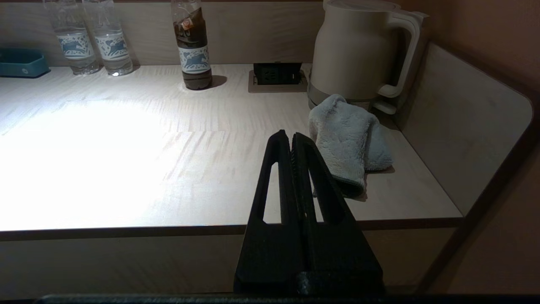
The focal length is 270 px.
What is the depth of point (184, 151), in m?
0.437
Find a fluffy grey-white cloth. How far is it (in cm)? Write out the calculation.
Position in the image: (346, 134)
Edge pixels: (327, 98), (368, 170)
Span in the image = sqrt((368 - 327)^2 + (170 - 98)^2) = 83 px
Physical span: about 12.0 cm
Distance from the camera = focal length * physical span / span in the image = 270 * 12.0 / 83 = 39.0 cm
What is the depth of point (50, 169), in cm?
39.7
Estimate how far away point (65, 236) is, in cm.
32.0
